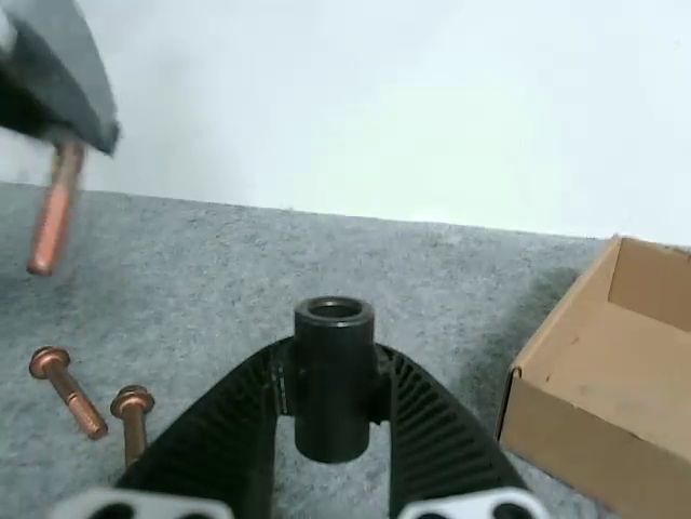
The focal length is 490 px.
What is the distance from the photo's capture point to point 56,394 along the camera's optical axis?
0.894ft

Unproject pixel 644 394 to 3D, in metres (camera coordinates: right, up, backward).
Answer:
(0.153, -0.071, -0.262)

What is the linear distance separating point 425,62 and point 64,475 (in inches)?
13.66

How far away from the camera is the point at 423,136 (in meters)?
0.402

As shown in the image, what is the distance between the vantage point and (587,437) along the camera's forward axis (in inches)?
7.82

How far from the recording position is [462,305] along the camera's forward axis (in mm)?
334

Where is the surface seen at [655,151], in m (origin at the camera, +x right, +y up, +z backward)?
(0.222, 0.081, -0.366)

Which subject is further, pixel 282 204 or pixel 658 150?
pixel 282 204

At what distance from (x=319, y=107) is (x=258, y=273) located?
150 mm

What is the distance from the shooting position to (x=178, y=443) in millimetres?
84

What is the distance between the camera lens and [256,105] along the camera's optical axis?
0.424m

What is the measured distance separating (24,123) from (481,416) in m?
0.235

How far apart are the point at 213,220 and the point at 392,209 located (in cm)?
16.7

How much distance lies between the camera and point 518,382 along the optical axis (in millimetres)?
210

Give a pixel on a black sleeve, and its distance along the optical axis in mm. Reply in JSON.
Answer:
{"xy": [333, 415], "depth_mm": 111}

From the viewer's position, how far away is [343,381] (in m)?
0.108

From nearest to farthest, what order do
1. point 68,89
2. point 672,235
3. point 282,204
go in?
1. point 68,89
2. point 672,235
3. point 282,204

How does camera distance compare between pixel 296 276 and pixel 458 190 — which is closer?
pixel 296 276
